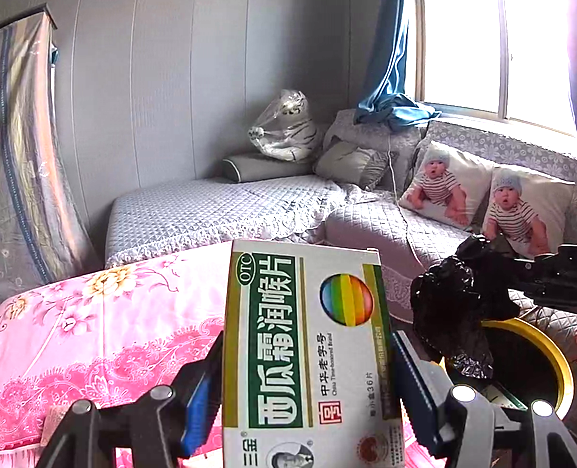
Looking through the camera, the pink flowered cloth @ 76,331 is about 38.6 centimeters away.
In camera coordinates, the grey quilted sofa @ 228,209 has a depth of 130.8 centimeters.
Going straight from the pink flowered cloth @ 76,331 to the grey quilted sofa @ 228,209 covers 96.6 centimeters.
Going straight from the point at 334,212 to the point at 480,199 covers 68.8 centimeters.
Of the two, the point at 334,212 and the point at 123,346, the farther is the point at 334,212.
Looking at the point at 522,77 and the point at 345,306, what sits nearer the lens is the point at 345,306.
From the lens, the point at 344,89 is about 231.8 centimeters away.
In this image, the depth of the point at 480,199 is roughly 111.0 centimeters.
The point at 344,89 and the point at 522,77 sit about 149.9 centimeters from each other.
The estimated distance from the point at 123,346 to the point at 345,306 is 40.9 centimeters.
